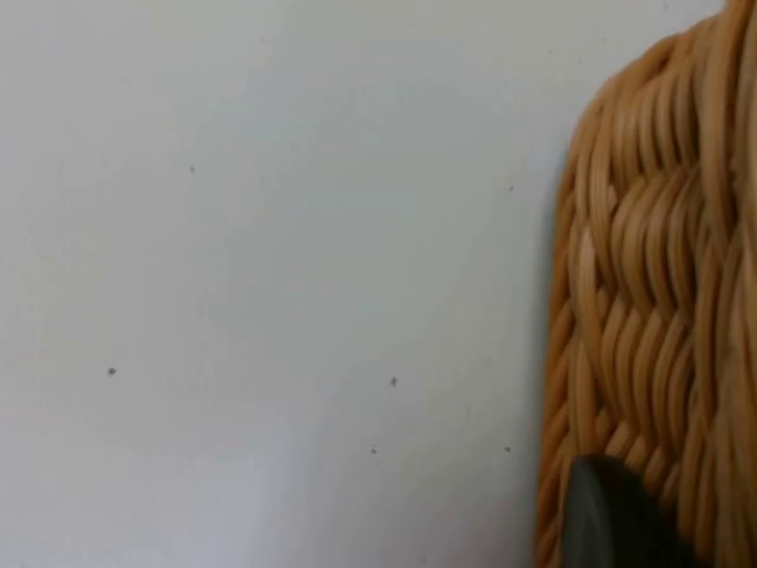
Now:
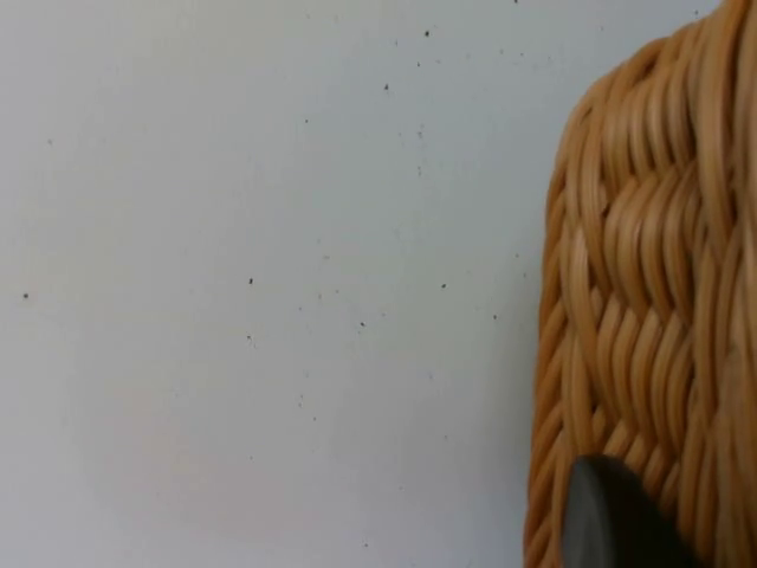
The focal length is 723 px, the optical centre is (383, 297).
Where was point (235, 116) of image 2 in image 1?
[417, 173]
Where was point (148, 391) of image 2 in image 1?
[235, 515]
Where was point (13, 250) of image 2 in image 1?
[108, 311]
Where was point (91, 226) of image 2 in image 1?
[214, 292]
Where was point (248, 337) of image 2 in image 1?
[369, 458]
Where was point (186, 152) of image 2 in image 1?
[349, 210]
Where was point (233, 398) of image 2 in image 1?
[335, 534]
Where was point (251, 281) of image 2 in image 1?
[388, 385]
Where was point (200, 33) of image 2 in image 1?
[400, 59]
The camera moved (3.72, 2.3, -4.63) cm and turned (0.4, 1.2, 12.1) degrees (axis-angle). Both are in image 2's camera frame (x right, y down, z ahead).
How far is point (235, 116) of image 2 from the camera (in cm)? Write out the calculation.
In image 1: (417, 173)
Lens distortion: small
With the camera's turn undone = (417, 173) rotated by (-0.4, -1.2, -12.1) degrees = (376, 175)
Parallax in x = 376 − 235 = 141 px
Pixels from centre = 376 − 383 = -7 px
Depth = (focal length × move right − pixels from centre × move ahead) / parallax = (723 × 3.72 − (-7) × (-4.63)) / 141 = (2689.56 − 32.41) / 141 = 2657.15 / 141 = 18.8 cm
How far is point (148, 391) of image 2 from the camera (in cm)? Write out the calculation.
In image 1: (235, 515)
Lens distortion: small
With the camera's turn undone = (235, 515) rotated by (-0.4, -1.2, -12.1) degrees = (269, 549)
Parallax in y = 549 − 391 = 158 px
Pixels from centre = 549 − 297 = 252 px
Depth = (focal length × move down − pixels from centre × move ahead) / parallax = (723 × 2.3 − 252 × (-4.63)) / 158 = (1662.9 − (-1166.76)) / 158 = 2829.66 / 158 = 17.9 cm
